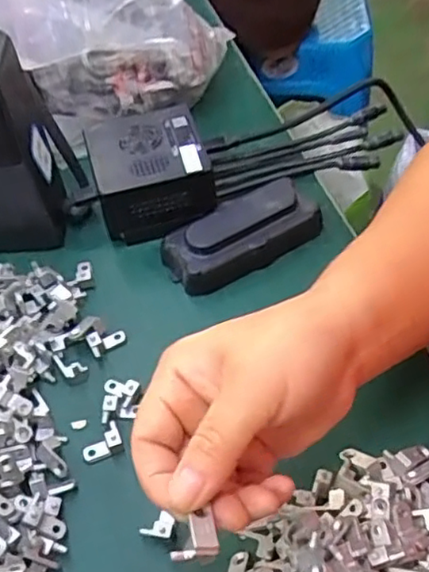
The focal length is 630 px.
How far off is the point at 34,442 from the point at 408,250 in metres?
0.226

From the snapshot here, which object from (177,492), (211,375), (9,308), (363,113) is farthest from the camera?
(363,113)

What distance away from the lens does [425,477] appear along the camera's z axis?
1.029ft

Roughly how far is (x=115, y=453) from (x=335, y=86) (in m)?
0.807

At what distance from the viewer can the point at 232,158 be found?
18.86 inches

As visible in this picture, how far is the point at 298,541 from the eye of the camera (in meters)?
0.284

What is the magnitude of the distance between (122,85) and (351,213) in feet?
0.765

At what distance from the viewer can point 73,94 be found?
1.670 feet

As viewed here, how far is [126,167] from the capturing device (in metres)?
0.427

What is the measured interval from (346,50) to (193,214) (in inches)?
26.18

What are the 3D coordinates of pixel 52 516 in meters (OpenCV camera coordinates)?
(-0.086, 0.122, 0.318)

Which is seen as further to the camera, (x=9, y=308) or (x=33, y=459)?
(x=9, y=308)

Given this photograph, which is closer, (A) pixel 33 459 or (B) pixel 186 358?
(B) pixel 186 358

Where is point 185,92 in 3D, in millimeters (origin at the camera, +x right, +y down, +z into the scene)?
(-21, -143, 504)

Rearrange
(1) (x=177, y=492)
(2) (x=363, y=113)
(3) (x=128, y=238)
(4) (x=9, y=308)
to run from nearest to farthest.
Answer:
(1) (x=177, y=492), (4) (x=9, y=308), (3) (x=128, y=238), (2) (x=363, y=113)

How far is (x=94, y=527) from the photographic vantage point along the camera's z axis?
0.316m

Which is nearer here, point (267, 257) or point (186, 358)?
point (186, 358)

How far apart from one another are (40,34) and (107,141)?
3.04 inches

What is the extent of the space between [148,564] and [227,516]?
0.095m

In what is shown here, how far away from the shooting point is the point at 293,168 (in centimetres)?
48.0

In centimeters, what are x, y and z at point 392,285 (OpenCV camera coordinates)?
(8.2, 0.0, 28.8)

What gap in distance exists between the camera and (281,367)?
0.240 metres

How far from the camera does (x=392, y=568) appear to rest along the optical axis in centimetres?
27.0
